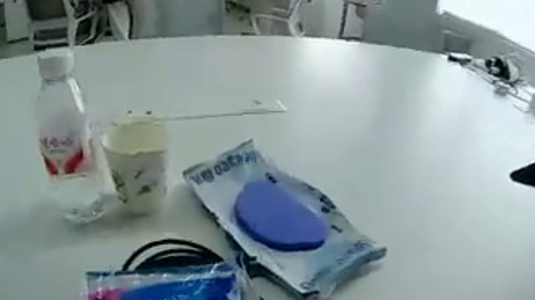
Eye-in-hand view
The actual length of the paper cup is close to 0.099m.
